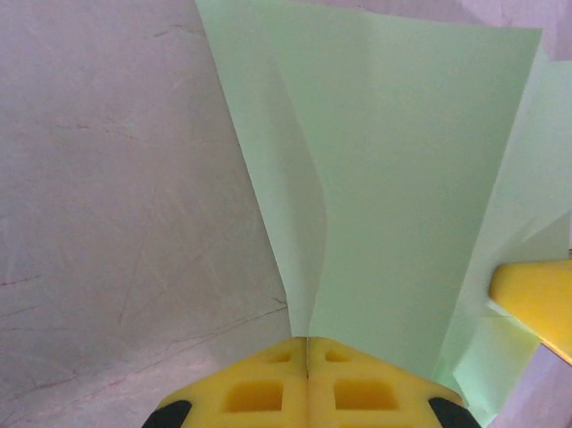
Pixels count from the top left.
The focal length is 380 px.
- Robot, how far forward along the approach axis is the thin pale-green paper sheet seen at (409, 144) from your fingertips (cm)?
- 7.2 centimeters
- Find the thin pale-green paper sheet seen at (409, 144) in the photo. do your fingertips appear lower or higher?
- lower
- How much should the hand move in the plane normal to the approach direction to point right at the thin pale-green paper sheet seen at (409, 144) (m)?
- right by 0.039 meters; up by 0.034 meters
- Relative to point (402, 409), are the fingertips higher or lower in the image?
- higher
